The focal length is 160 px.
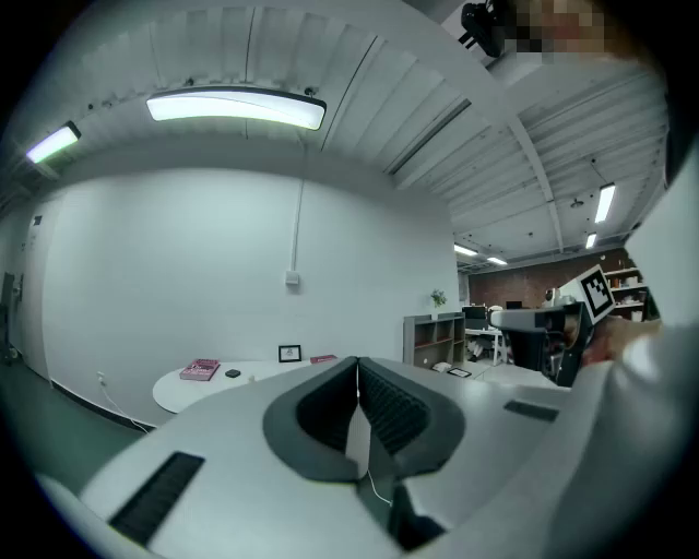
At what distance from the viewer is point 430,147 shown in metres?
1.181

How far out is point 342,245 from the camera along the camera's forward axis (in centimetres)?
132.8

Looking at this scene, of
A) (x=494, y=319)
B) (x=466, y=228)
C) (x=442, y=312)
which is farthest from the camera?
(x=466, y=228)

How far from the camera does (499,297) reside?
396.2 cm

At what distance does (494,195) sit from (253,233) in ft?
9.764

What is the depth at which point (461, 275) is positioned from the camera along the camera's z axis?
4562 mm

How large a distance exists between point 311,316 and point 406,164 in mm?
1735

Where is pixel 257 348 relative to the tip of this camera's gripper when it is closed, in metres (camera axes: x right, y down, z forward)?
(-0.647, 0.423, 0.873)

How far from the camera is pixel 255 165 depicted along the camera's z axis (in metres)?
1.094

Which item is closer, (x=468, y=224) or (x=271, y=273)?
(x=271, y=273)

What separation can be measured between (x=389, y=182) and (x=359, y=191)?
43.6 cm

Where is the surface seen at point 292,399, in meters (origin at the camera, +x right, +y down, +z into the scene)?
(-0.026, 0.053, 0.061)

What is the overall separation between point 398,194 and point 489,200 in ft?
5.014

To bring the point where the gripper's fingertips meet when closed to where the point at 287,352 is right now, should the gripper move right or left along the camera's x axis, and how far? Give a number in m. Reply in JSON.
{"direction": "left", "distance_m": 0.445}

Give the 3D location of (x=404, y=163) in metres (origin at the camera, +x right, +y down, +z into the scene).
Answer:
(0.562, -1.224, 1.487)

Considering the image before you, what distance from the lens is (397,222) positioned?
1.599 m

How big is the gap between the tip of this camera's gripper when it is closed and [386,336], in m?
1.391

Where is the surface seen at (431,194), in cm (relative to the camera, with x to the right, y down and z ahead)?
(107.5, -112.5, 193.5)

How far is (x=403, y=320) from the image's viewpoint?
4.879ft

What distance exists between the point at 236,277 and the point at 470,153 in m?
2.397

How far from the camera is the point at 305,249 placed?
1201mm

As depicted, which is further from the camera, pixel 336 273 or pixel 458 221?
pixel 458 221

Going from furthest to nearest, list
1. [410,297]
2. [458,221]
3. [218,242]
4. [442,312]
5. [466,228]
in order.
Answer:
[466,228] → [458,221] → [442,312] → [410,297] → [218,242]

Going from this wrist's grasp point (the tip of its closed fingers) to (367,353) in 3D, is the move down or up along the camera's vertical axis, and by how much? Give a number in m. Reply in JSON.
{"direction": "down", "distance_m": 0.567}

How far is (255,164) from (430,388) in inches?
65.61

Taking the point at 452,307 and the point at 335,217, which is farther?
the point at 452,307

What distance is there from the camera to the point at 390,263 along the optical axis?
4.915ft
